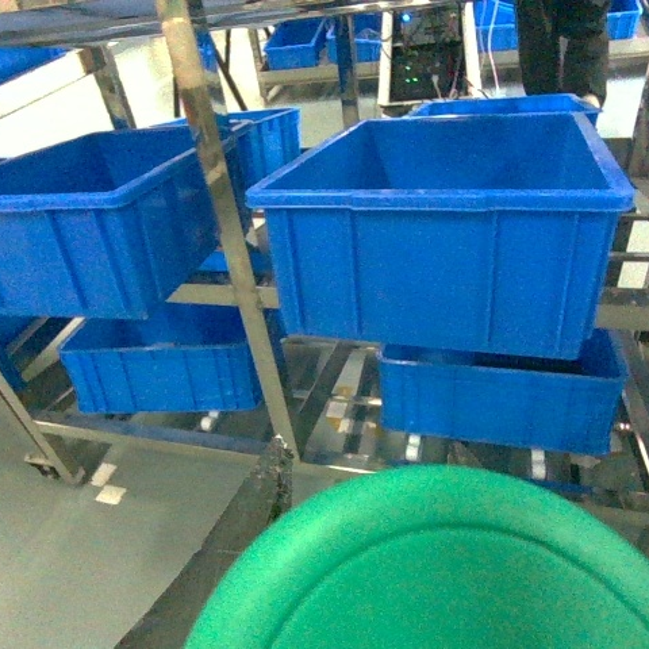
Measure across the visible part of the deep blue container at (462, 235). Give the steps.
True size ~ 32.9 cm
Endpoints: (269, 235), (613, 235)
Apparent size = 613 - 269 = 344 px
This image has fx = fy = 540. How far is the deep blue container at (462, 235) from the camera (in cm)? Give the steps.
Distance = focal length * true size / apparent size = 540 * 32.9 / 344 = 51.6 cm
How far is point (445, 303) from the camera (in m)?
0.551
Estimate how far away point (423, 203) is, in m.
0.486
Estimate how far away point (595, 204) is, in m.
0.447
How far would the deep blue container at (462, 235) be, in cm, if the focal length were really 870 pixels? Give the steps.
Distance = focal length * true size / apparent size = 870 * 32.9 / 344 = 83.2 cm
